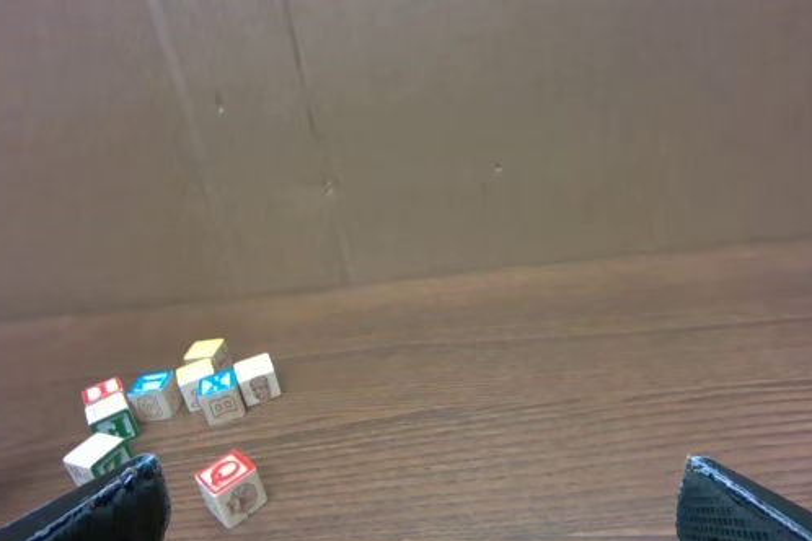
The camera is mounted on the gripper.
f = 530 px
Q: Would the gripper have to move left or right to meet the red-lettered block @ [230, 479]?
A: I'm going with left.
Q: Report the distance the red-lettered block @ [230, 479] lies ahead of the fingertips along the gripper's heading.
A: About 18.1cm along the axis.
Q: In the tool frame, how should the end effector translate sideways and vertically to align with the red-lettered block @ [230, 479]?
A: Move 12.0cm left and 17.6cm down.
